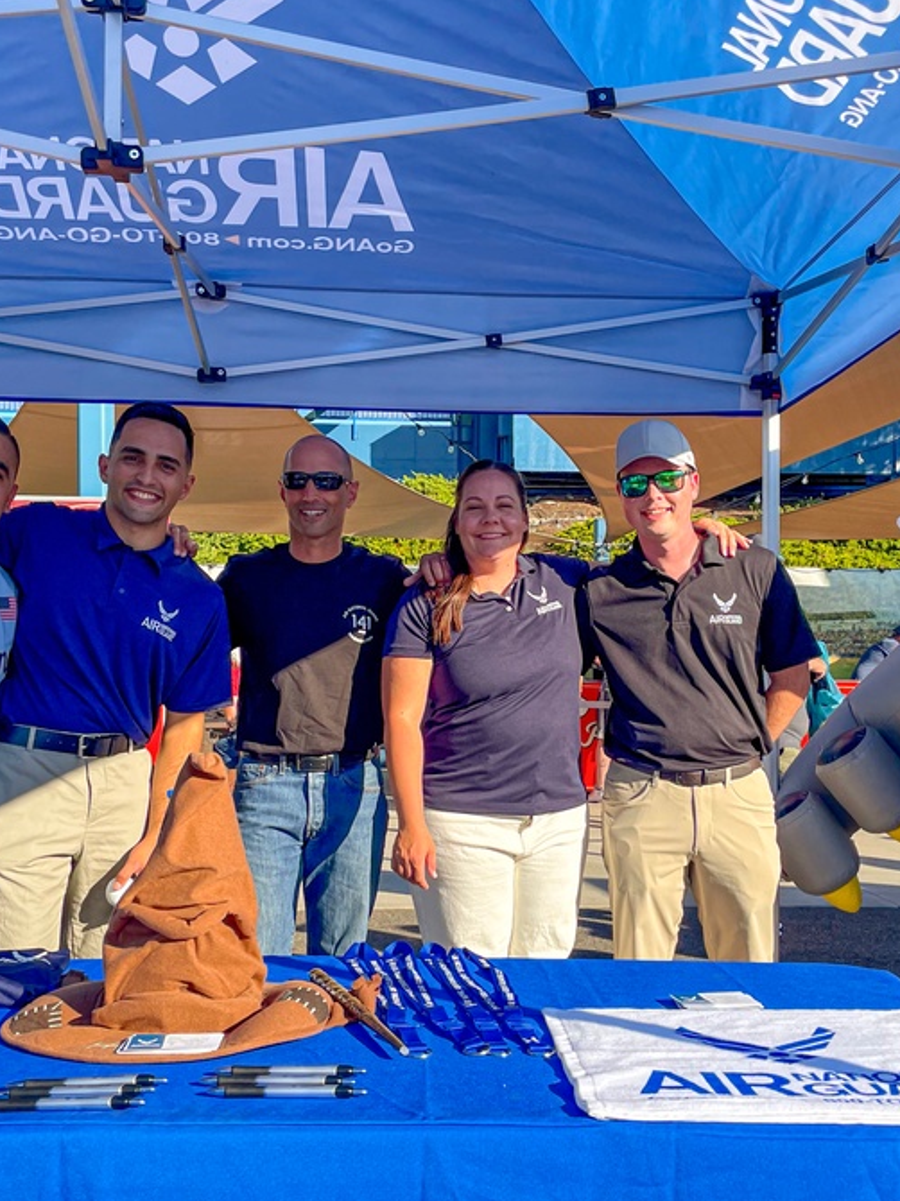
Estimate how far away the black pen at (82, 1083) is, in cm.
156.0
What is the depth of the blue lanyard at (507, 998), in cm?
191.8
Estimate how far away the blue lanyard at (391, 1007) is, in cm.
194.6
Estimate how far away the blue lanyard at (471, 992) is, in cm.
193.3
